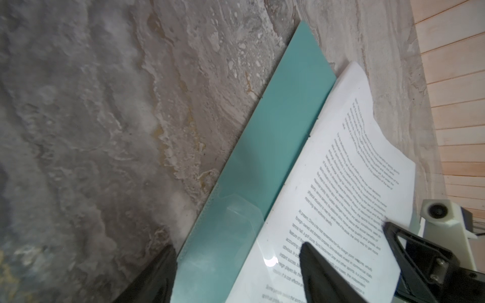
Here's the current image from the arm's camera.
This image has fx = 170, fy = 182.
tcp to the files located at 354,170 along the approach axis, how far
0.106 metres

Is the files located at 354,170 located on the left relative to the gripper in this image? Yes or no?
no

